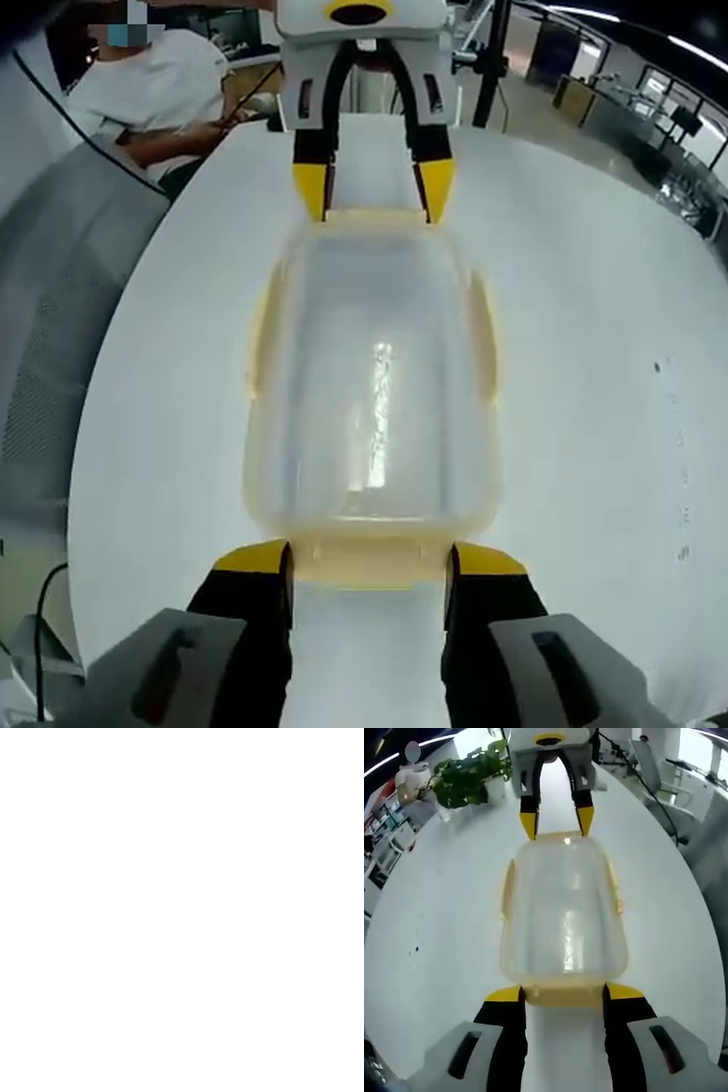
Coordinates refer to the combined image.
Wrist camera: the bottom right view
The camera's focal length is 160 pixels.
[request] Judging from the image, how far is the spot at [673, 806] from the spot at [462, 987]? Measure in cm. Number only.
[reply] 99.8
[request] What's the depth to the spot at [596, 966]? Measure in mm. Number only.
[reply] 176
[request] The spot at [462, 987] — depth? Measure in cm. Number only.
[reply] 20.7
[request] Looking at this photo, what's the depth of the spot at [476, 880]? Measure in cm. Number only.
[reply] 30.9
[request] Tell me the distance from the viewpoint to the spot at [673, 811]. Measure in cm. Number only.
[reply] 48.6
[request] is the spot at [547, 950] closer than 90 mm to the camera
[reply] no
